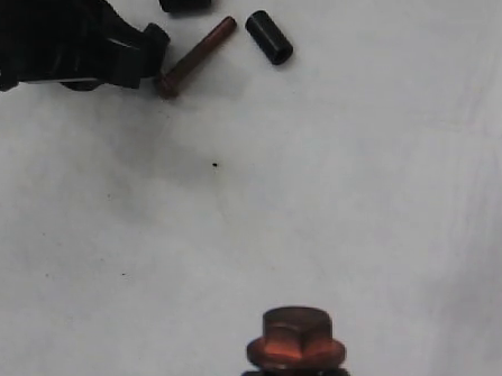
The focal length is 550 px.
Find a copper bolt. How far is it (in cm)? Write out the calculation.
Pixel: (167, 84)
Edges: (160, 94), (234, 20)
Apparent size = sqrt((234 - 160)^2 + (94 - 20)^2) = 105 px
Real size: about 7.6 cm
Depth = focal length * real size / apparent size = 550 * 7.6 / 105 = 39.8 cm
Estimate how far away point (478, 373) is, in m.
0.334
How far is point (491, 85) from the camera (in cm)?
37.7
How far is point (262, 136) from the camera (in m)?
0.387
